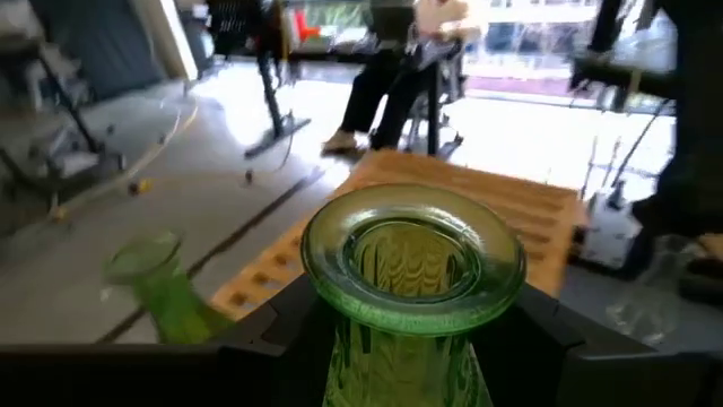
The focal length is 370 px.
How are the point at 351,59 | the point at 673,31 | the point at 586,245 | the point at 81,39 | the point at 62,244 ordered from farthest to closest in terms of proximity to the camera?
the point at 81,39 > the point at 62,244 > the point at 351,59 > the point at 586,245 > the point at 673,31

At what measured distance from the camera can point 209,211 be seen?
89.98 inches

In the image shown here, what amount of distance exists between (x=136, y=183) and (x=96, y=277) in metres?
1.014

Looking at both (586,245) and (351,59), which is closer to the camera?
(586,245)

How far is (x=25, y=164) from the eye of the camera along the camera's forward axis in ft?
9.437

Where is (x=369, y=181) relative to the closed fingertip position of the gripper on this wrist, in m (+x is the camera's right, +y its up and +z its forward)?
(-0.004, 0.051, 0.339)

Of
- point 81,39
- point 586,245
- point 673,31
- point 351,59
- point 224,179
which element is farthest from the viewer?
point 81,39

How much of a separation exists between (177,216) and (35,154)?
5.905 ft

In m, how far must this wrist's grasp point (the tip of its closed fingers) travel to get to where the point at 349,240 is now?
0.027

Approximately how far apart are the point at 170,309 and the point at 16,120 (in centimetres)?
427.1

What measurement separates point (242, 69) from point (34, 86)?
7.574ft

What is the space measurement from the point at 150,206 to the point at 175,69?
3.058 metres

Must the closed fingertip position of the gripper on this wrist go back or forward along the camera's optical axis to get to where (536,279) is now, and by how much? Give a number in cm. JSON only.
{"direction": "forward", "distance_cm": 19.1}

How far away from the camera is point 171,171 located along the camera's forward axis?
2798 millimetres

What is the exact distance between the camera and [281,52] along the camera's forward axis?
6.912 ft

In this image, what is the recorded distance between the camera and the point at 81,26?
148.66 inches

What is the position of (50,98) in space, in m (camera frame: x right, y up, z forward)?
(-2.717, 0.936, 3.126)

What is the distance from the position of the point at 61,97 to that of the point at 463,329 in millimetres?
3637

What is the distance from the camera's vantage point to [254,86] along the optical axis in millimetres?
4346

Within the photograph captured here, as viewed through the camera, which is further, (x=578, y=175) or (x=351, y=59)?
(x=578, y=175)

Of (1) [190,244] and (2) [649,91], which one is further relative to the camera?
(1) [190,244]

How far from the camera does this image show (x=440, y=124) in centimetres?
234.6

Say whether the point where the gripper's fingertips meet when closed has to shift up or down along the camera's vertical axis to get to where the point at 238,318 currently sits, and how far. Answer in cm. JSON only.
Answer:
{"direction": "down", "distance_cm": 7.2}

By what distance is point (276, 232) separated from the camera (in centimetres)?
205.2

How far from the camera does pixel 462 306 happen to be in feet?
0.228

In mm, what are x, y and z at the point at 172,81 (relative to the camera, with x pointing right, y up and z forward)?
(-2557, 1665, 4823)

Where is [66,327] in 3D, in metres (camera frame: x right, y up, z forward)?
(-1.338, -0.537, 1.620)
